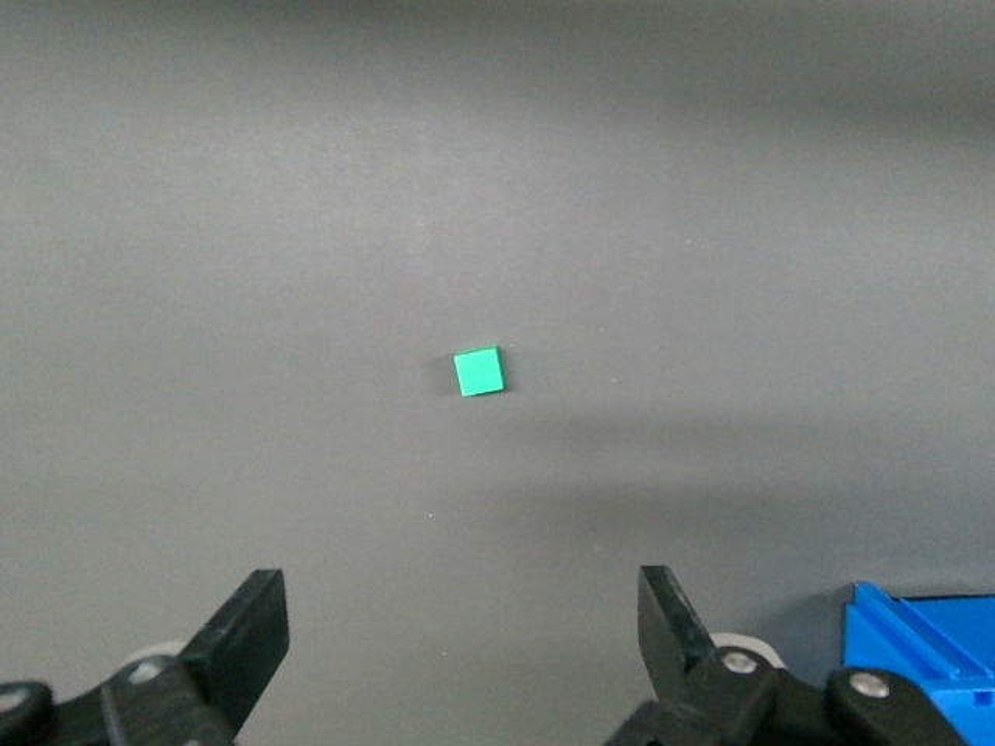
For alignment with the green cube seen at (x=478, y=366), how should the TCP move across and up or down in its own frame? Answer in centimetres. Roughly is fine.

Left 1 centimetre; up 4 centimetres

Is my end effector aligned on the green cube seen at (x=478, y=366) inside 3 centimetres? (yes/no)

No

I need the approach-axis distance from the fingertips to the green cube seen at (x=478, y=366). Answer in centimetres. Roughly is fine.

Approx. 35 centimetres

